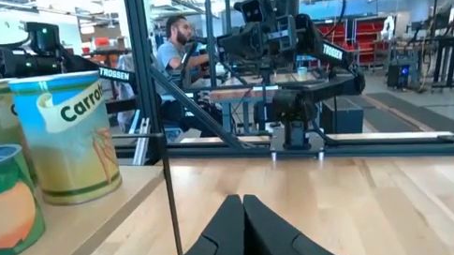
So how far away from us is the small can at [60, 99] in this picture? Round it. 22 cm.
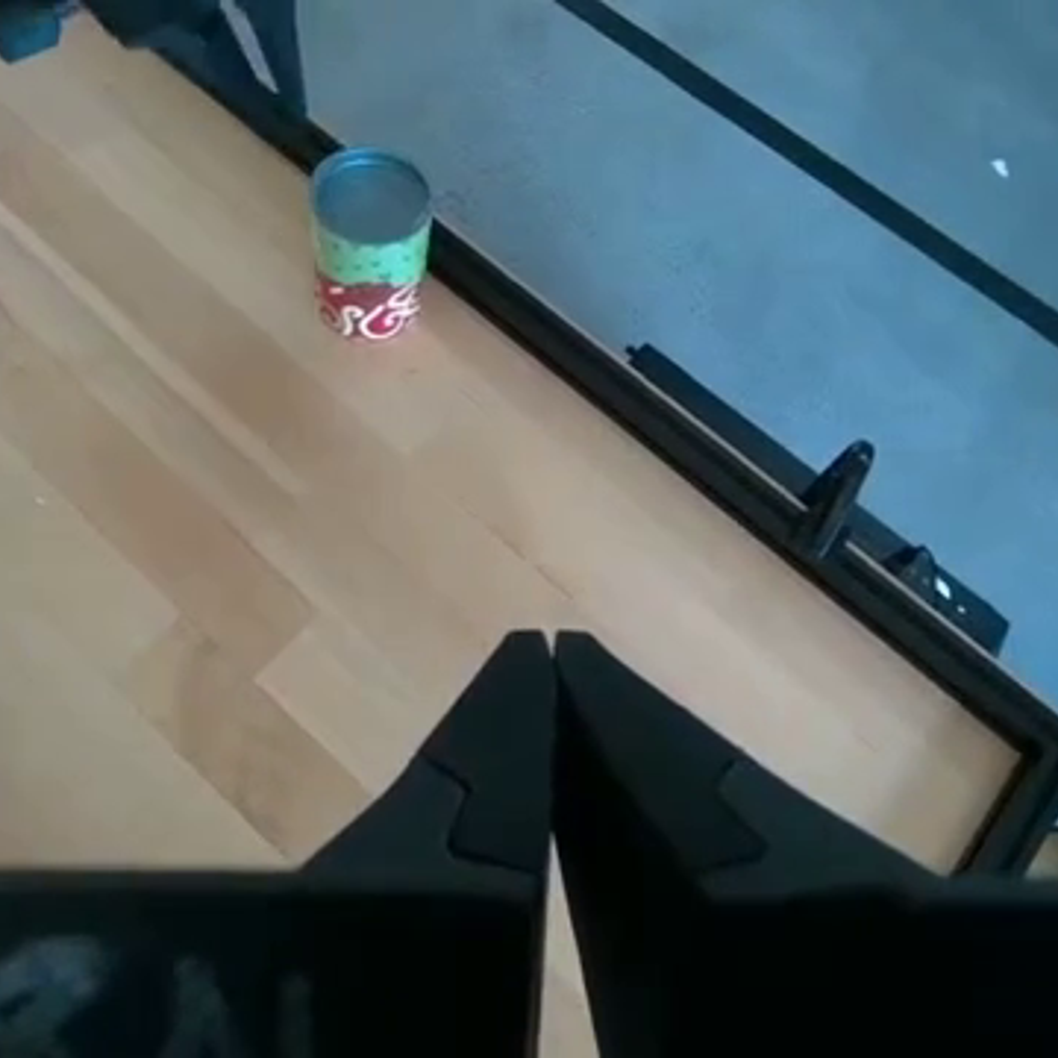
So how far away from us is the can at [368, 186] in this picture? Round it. 49 cm.
